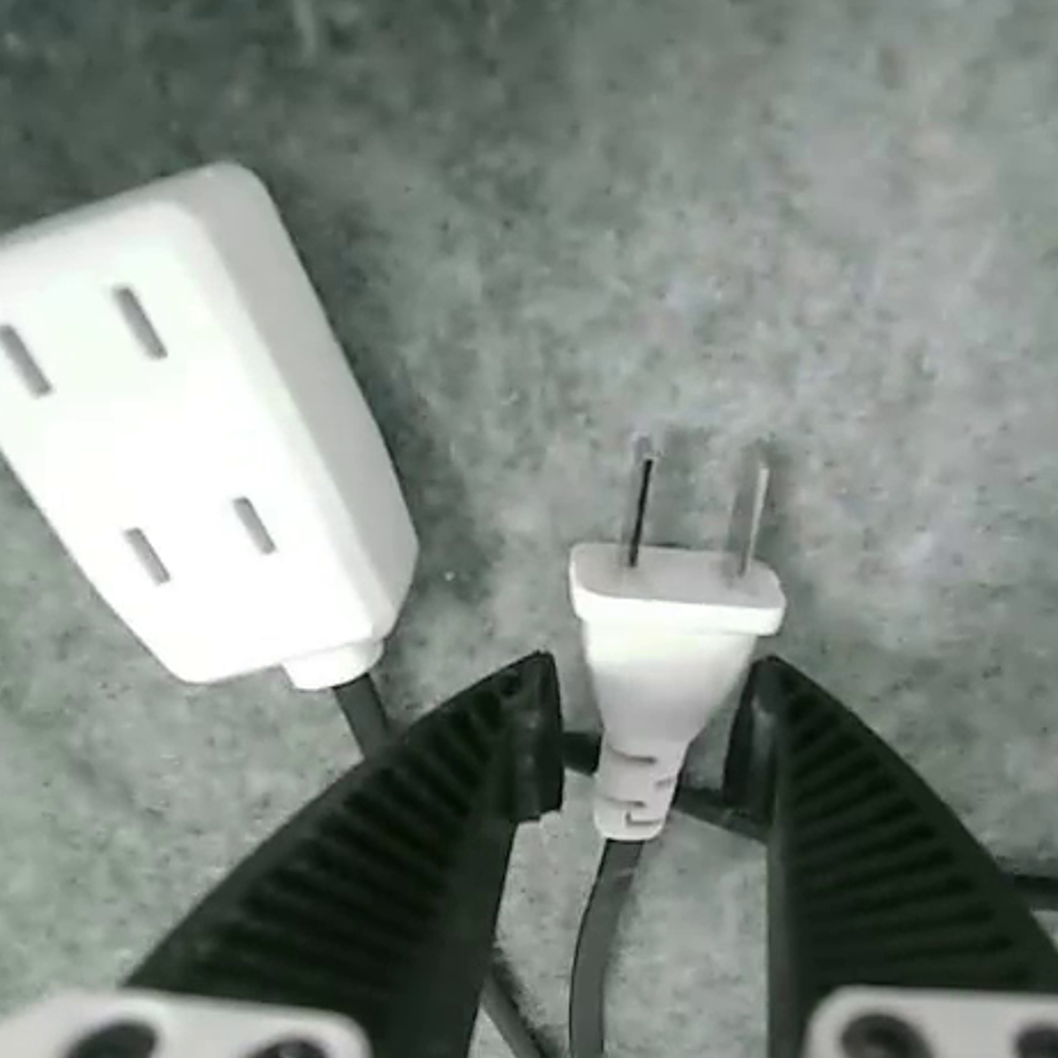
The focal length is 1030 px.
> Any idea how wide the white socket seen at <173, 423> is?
3.3 cm
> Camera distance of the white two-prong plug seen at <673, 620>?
11.6 cm
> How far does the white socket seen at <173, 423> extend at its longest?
4.9 cm
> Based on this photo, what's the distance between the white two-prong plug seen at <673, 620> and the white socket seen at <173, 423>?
5.5 cm
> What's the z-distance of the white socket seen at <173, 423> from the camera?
9.8 cm
